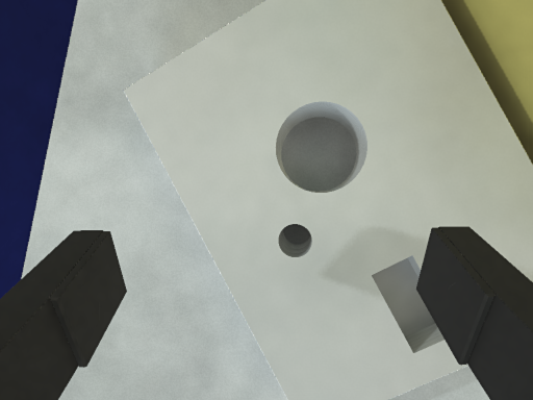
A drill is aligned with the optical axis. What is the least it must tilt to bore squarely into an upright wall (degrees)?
82°
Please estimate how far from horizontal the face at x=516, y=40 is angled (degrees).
90°
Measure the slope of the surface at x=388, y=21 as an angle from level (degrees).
0°
